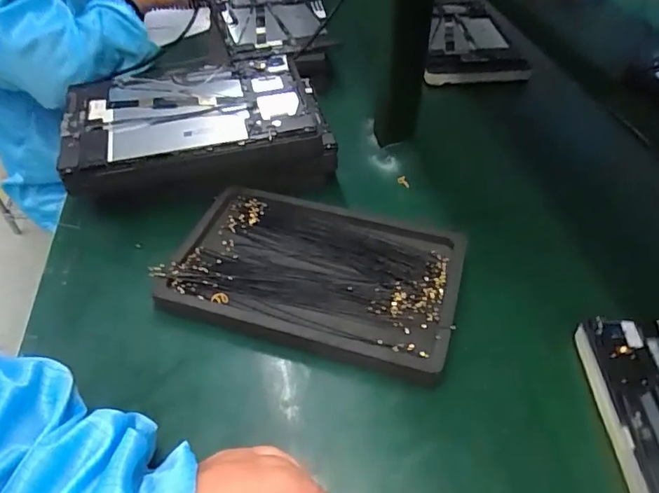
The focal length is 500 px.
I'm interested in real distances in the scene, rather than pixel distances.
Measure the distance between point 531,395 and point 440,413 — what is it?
0.240ft

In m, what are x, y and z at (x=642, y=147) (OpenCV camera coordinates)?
(0.398, -0.126, 0.635)

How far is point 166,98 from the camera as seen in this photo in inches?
20.92

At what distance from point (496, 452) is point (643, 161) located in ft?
1.530

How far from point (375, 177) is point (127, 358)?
12.78 inches

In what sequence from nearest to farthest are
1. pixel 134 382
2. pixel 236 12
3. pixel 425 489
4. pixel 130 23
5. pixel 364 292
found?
pixel 425 489 → pixel 134 382 → pixel 364 292 → pixel 130 23 → pixel 236 12

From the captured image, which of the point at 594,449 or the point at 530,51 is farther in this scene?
the point at 530,51

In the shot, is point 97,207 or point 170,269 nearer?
point 170,269

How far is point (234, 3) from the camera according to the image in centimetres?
79.7

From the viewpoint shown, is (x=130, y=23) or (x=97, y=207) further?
(x=130, y=23)

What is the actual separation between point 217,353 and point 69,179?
213 millimetres

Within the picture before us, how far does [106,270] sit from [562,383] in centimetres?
40.2

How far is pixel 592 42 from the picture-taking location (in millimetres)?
1481

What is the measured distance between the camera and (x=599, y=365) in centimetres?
38.1

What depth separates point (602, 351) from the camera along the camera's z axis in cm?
38.5

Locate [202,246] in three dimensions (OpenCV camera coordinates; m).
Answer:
(-0.118, 0.000, 0.464)

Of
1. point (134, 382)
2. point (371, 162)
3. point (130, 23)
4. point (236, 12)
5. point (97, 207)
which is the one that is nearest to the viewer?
point (134, 382)

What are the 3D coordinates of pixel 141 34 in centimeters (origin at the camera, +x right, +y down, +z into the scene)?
(-26.4, -29.7, 69.9)

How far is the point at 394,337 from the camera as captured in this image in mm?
398

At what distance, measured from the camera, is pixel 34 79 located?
0.650m

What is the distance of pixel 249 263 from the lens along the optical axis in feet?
1.492

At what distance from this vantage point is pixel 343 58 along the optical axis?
673 millimetres

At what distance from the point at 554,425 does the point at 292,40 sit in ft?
1.852
